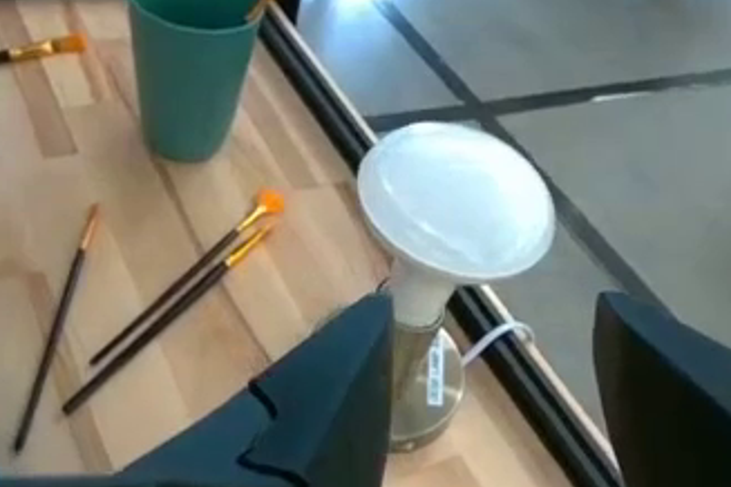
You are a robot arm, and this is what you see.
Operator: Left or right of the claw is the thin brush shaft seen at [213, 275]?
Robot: Left
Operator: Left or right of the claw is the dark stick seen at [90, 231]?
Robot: Left
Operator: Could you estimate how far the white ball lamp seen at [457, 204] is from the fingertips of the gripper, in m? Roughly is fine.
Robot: 0.22 metres
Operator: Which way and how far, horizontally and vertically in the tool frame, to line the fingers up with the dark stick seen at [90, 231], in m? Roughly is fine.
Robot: 0.23 metres to the left, 0.12 metres down
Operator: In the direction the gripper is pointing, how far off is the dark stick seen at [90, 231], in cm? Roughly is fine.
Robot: 33 centimetres
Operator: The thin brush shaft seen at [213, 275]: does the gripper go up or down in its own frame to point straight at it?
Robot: Down
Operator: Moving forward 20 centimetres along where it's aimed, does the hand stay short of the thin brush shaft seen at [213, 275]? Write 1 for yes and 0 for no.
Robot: 1
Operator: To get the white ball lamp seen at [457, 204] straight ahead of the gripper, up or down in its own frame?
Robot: Down
